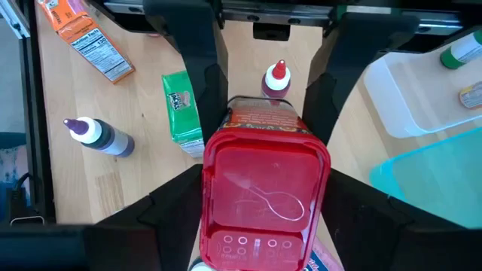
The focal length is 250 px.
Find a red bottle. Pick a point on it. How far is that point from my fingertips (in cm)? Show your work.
Where the fingertips would meet: pixel (263, 175), depth ≈ 10.9 cm
Red bottle: pixel (276, 77), depth ≈ 27.3 cm
Forward = object depth - fingertip depth = 27.3 - 10.9 = 16.4 cm
Right of the fingertips ≈ 3.0 cm
Down from the fingertips ≈ -8.1 cm
Total distance = √(forward² + right² + down²) = √(16.4² + 3.0² + (-8.1)²) = 18.5 cm
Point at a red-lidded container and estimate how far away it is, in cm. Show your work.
Pixel: (266, 168)
Edge pixels: (203, 182), (325, 186)
Span in the image = √((325 - 203)² + (186 - 182)²) = 122 px
True span ≈ 4.5 cm
Depth = focal length · true span / span in the image = 250 · 4.5 / 122 = 9.2 cm
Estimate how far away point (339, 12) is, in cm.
10.2
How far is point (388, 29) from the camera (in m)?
0.092
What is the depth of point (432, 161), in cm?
34.5
